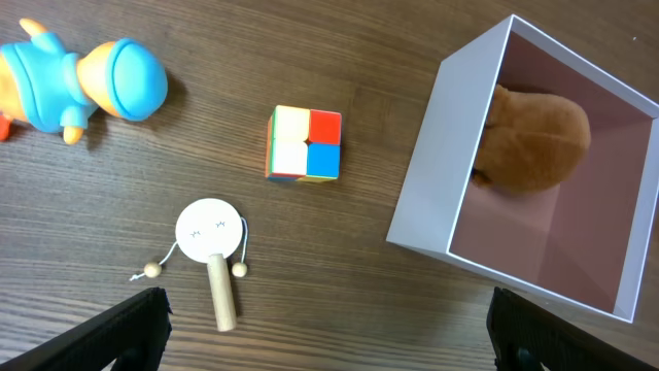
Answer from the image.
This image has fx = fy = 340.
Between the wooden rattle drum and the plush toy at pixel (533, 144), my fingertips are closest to the wooden rattle drum.
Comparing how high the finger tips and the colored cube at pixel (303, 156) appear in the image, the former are lower.
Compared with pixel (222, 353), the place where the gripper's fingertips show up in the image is higher.
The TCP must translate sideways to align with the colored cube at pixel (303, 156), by 19 millimeters to the left.
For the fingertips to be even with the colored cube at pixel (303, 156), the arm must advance 158 millimeters.
